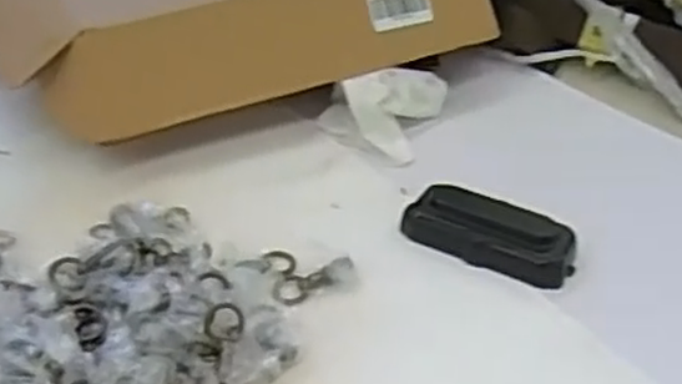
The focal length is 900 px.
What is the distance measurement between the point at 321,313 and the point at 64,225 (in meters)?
0.191

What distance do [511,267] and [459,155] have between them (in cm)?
13.1

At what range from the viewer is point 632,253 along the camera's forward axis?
0.580 m

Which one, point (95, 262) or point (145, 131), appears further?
point (145, 131)

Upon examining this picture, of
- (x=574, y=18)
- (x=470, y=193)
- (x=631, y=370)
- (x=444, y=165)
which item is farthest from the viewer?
(x=574, y=18)

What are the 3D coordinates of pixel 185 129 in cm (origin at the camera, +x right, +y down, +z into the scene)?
(-12.0, -4.8, 68.8)

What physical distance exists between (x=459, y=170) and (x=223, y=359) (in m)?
0.247

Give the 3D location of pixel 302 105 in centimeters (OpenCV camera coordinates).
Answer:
(-3.1, -6.8, 70.8)

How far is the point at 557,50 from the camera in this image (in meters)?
0.759

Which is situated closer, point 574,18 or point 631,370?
point 631,370

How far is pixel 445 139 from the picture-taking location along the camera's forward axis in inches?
26.65

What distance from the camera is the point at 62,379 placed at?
41.9 cm

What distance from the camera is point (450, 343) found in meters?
0.503

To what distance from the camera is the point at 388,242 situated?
22.68 inches

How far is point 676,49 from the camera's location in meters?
0.708

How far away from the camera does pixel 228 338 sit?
479 millimetres

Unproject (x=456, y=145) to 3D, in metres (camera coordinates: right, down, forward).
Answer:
(0.086, -0.035, 0.670)

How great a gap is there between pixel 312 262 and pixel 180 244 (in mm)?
83

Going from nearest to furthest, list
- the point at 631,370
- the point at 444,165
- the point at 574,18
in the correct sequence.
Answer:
the point at 631,370 → the point at 444,165 → the point at 574,18

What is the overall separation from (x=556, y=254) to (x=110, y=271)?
0.880ft

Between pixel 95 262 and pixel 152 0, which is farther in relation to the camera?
pixel 152 0

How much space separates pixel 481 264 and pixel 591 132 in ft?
0.589

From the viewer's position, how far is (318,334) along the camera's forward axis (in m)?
0.505
